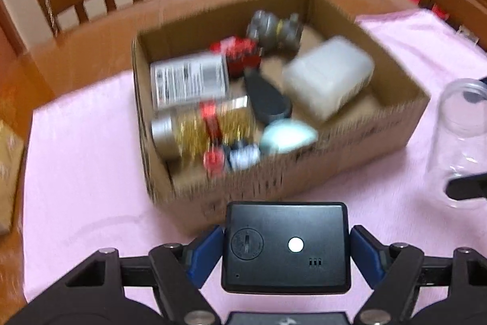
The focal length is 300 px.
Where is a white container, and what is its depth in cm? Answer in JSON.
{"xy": [325, 77], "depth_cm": 28.2}
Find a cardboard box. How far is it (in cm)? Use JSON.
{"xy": [376, 124], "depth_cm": 23.7}
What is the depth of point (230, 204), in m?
0.154
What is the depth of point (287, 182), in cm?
24.9
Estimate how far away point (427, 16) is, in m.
0.473
